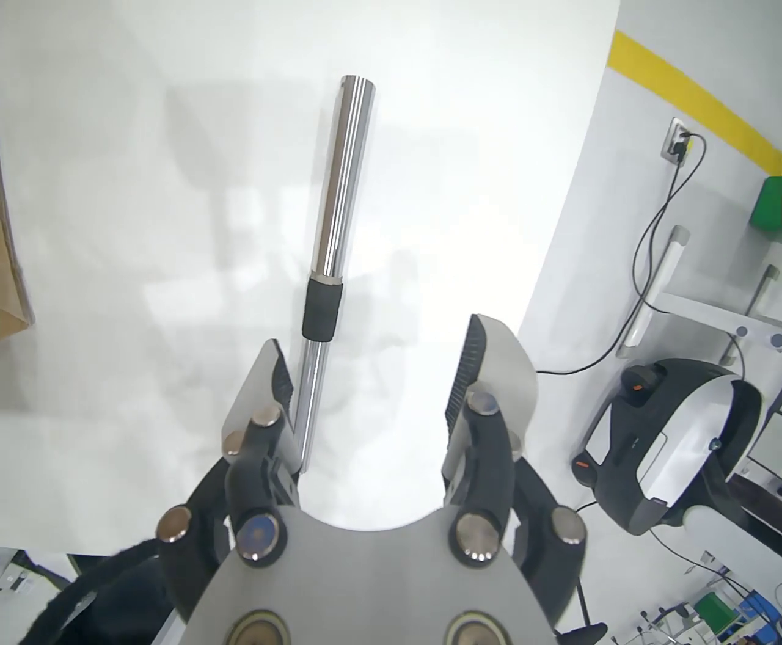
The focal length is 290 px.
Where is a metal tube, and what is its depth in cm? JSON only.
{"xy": [340, 183], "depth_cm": 13.7}
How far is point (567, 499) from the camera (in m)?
1.235
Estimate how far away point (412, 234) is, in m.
0.165
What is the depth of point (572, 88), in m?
0.146
